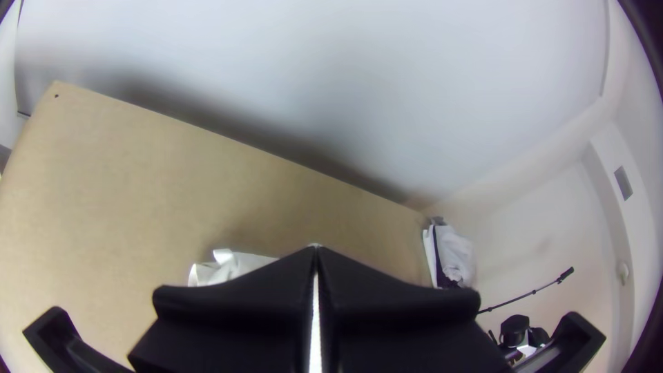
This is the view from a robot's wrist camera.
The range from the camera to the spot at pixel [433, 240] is 64 centimeters.
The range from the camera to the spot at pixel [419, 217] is 72 centimeters.
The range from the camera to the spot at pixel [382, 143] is 70 centimeters.
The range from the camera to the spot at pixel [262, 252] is 29 centimeters.
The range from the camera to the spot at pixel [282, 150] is 68 centimeters.
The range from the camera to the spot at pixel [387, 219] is 56 centimeters.
